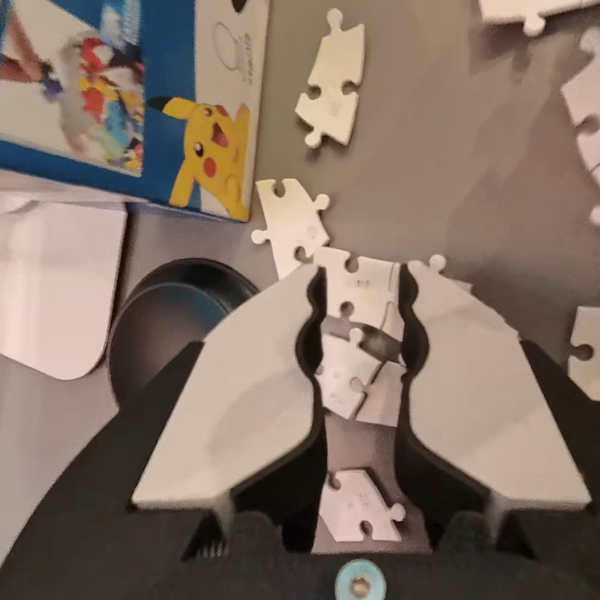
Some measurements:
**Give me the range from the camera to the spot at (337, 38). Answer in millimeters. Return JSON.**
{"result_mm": 149}

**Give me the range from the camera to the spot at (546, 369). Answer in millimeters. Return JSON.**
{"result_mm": 78}

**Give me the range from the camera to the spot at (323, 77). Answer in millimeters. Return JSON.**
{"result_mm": 153}

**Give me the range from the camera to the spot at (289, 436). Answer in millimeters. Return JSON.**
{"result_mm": 72}

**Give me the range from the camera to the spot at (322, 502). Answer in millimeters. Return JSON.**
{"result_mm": 161}

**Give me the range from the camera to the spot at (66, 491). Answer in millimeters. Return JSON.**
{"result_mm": 69}

